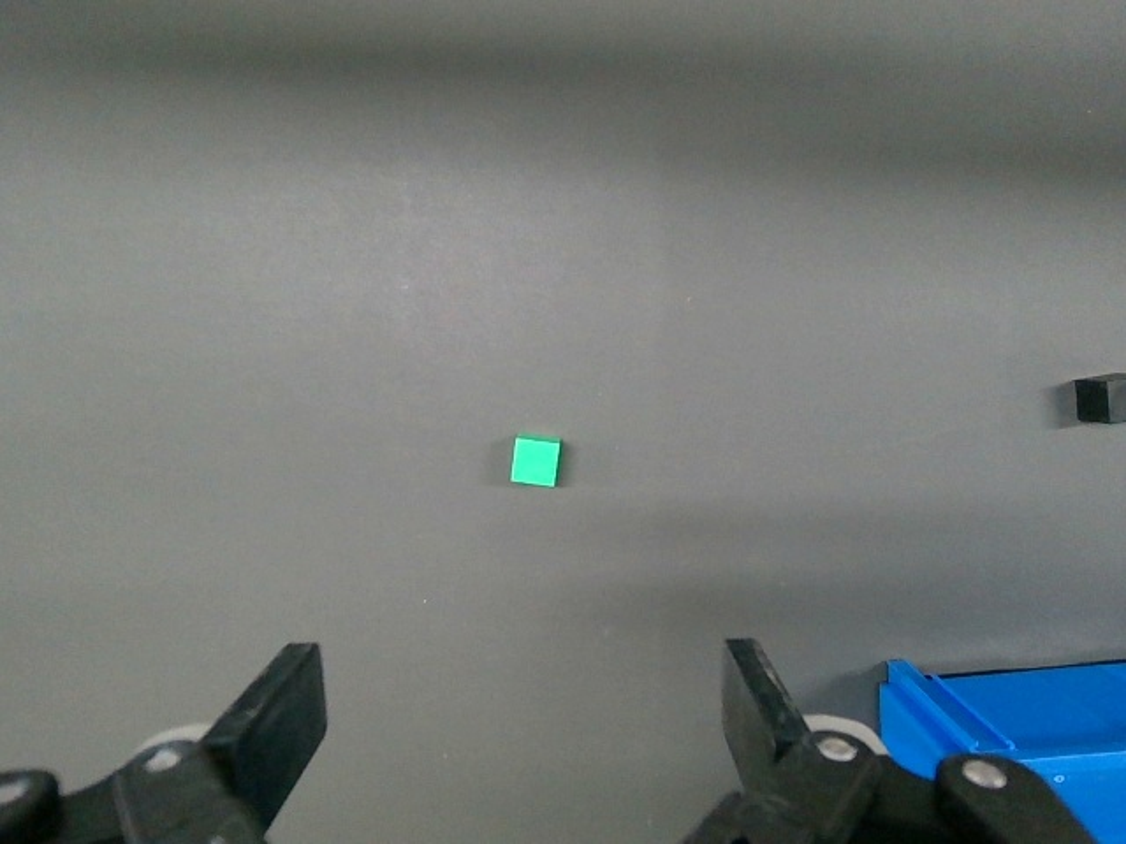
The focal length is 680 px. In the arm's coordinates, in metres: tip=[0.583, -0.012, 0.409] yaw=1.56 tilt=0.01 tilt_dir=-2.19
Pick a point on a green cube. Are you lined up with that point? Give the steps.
Green cube: pixel (535, 461)
Where the gripper would land: (562, 463)
Gap right in the image ≈ -0.022 m
Gap up in the image ≈ 0.004 m
Image right, in the arm's axes = (cos(yaw), sin(yaw)) = (cos(1.56), sin(1.56)) = (0.011, 1.000)
Image up, in the arm's axes = (-sin(yaw), cos(yaw)) = (-1.000, 0.011)
Move = gap right × image right + gap up × image up = -0.022 × (0.011, 1.000) + 0.004 × (-1.000, 0.011) = (-0.004, -0.022) m
Target = tip + move = (0.583, -0.012) + (-0.004, -0.022) = (0.579, -0.034) m
Distance to move = √((-0.004)² + (-0.022)²) = 0.022 m
Lined up (within 0.02 m)? 0.022 ≥ 0.02, so no
